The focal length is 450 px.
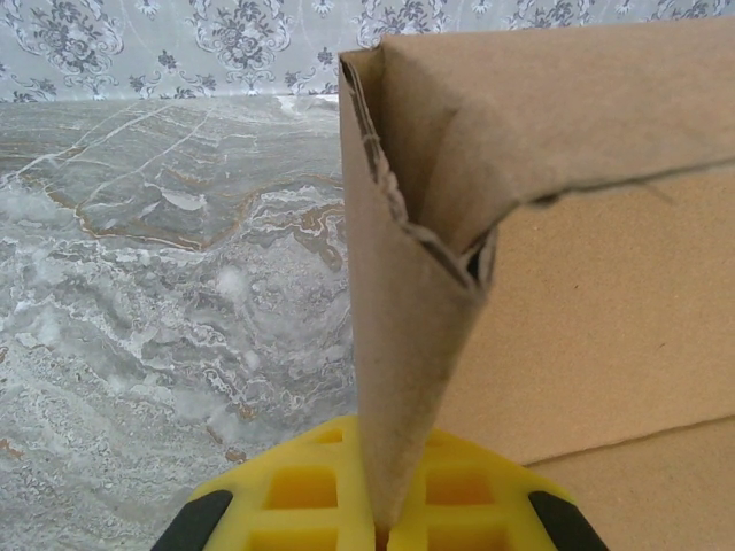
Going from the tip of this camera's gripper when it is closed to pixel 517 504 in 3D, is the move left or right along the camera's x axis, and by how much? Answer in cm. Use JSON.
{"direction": "right", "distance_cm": 1.8}

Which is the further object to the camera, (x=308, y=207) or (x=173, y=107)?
(x=173, y=107)

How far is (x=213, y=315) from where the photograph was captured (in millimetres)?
233

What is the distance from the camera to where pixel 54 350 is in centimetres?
21.6

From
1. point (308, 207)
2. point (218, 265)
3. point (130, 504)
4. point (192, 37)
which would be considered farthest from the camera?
point (192, 37)

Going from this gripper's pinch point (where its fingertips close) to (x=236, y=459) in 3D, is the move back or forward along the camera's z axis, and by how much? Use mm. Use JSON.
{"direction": "forward", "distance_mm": 102}

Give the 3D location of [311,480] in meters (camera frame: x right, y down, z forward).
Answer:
(-0.010, 0.032, 0.071)

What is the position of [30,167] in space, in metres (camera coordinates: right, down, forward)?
(-0.216, -0.069, 0.281)

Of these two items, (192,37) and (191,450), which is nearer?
(191,450)

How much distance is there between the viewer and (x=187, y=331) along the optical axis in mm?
227

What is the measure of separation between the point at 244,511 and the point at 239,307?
186 millimetres

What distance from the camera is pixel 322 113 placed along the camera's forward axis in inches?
12.95

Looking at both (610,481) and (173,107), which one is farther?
(173,107)

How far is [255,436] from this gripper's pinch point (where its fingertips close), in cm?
12.6

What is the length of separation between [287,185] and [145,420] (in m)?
0.157

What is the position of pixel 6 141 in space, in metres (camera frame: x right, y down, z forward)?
(-0.240, -0.088, 0.291)

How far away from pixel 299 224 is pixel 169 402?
0.394 ft

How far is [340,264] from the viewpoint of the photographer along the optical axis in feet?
0.837

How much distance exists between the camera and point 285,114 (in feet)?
1.067

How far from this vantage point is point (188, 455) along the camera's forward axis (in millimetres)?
194

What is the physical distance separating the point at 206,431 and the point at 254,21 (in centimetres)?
27.3

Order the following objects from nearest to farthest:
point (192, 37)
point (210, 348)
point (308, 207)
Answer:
point (210, 348)
point (308, 207)
point (192, 37)

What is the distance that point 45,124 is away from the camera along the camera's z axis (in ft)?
0.992

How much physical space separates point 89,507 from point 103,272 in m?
0.118

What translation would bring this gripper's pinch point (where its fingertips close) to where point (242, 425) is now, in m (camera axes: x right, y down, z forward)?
(-0.060, 0.032, 0.110)

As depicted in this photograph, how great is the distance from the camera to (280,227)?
0.876 ft

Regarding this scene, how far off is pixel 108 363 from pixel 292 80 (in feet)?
0.823
